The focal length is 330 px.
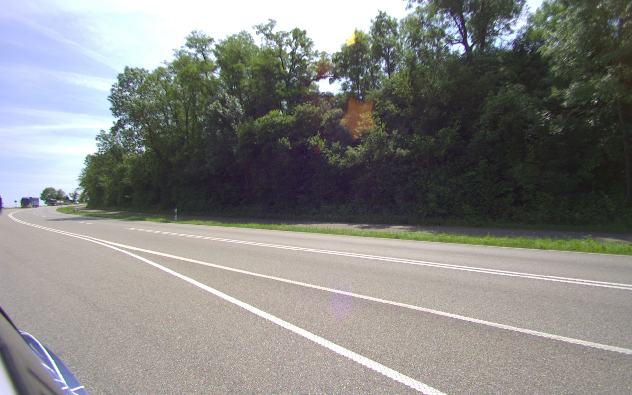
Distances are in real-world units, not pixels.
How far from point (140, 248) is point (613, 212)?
766 inches

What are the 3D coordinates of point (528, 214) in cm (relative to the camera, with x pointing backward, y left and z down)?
(-1648, -1090, 88)

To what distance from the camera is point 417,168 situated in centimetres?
2220

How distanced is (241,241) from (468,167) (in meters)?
16.1

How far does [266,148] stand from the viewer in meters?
26.7

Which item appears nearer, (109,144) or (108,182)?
(109,144)

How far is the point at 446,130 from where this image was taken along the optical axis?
1783 centimetres

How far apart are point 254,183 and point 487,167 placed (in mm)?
22879

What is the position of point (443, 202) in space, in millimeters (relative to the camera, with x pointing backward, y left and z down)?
(-19216, -7730, 371)

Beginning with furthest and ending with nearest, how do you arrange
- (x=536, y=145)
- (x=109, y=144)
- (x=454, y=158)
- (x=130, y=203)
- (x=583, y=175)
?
(x=109, y=144), (x=130, y=203), (x=454, y=158), (x=583, y=175), (x=536, y=145)

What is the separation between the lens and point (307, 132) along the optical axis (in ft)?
95.0

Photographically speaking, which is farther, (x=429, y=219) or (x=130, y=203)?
(x=130, y=203)

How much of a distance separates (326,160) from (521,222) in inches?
526

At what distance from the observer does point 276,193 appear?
2890 cm

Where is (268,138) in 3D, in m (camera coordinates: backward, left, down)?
(-26.20, 3.37, -4.49)

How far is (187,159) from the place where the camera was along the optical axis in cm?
3906

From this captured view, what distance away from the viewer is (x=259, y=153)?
2934 centimetres

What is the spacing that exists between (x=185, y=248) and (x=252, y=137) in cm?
1851

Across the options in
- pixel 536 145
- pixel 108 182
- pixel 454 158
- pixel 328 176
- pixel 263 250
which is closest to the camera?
pixel 263 250

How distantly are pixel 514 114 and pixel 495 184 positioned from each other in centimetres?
420

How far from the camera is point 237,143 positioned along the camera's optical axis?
30.4 meters

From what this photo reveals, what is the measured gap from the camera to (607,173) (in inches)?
642

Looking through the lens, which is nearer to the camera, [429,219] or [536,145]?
[536,145]
